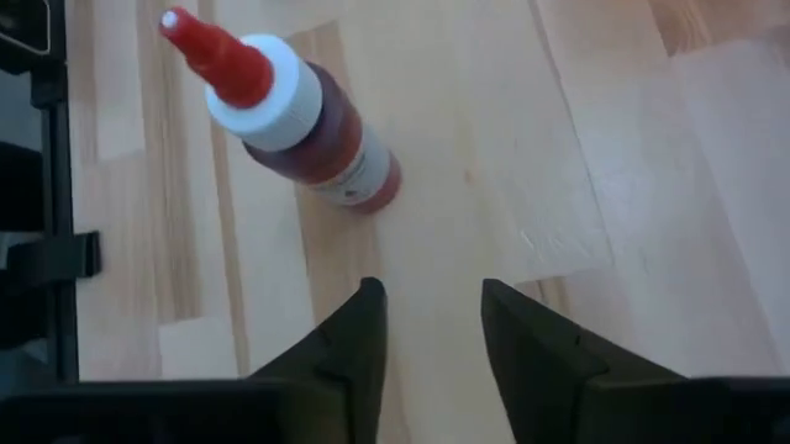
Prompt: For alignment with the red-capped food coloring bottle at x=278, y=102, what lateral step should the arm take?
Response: left 1.6in

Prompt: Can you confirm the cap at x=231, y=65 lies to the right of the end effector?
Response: no

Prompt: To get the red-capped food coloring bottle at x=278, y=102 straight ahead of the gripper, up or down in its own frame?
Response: up

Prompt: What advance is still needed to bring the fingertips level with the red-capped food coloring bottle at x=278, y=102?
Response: 0.3in

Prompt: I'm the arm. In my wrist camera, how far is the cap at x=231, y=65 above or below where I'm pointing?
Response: up 2.3in

